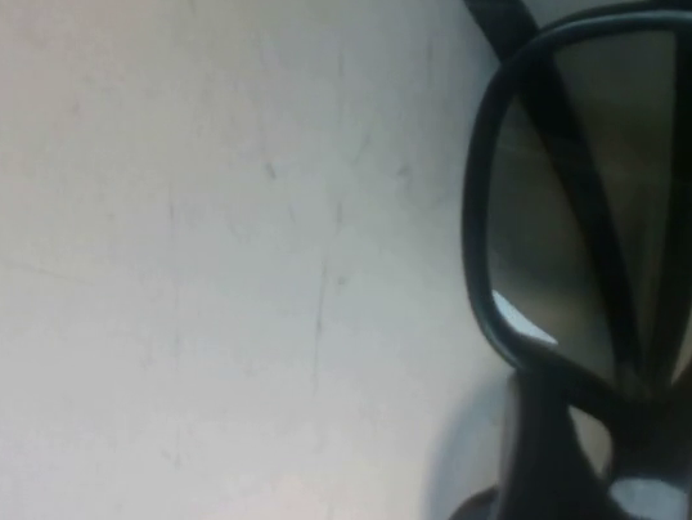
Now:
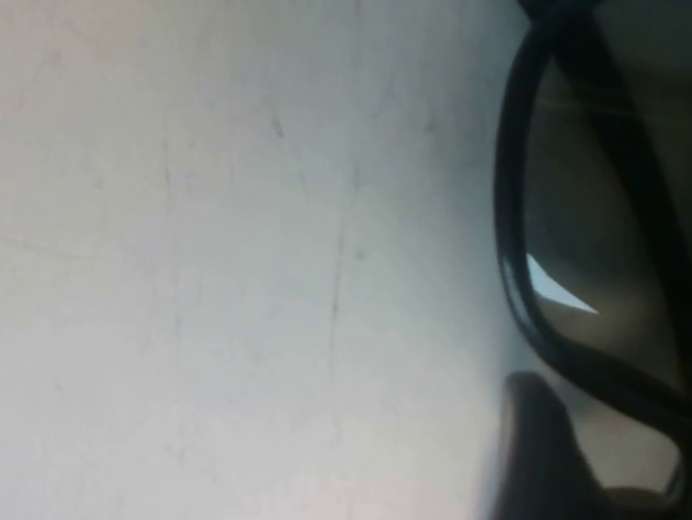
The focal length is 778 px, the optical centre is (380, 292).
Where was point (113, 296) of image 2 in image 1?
[118, 316]
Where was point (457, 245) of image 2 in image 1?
[426, 273]
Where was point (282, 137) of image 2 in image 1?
[273, 177]
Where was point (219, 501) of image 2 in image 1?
[209, 502]
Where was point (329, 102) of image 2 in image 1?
[316, 148]
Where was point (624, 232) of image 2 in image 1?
[571, 264]
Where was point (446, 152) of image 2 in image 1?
[418, 192]
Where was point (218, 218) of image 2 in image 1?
[214, 247]
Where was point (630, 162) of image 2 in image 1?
[576, 204]
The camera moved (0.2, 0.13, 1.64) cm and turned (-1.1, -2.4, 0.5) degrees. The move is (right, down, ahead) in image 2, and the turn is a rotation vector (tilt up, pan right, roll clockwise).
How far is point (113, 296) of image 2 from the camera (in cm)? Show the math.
In image 1: (118, 316)
Lens distortion: small
Without the rotation = (118, 316) rotated by (1.1, 2.4, -0.5) degrees = (154, 303)
Shift in x = 154 - 113 = 41 px
Pixels from centre = 154 - 380 = -226 px
Depth = (focal length * move right - pixels from centre * move ahead) / shift = (778 * 0.2 - (-226) * 1.64) / 41 = (155.6 - (-370.64)) / 41 = 526.24 / 41 = 12.8 cm
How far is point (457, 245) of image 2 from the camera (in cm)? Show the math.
In image 1: (426, 273)
Lens distortion: small
Without the rotation = (426, 273) rotated by (1.1, 2.4, -0.5) degrees = (459, 257)
Shift in y = 257 - 245 = 12 px
Pixels from centre = 257 - 292 = -35 px
Depth = (focal length * move down - pixels from centre * move ahead) / shift = (778 * 0.13 - (-35) * 1.64) / 12 = (101.14 - (-57.4)) / 12 = 158.54 / 12 = 13.2 cm
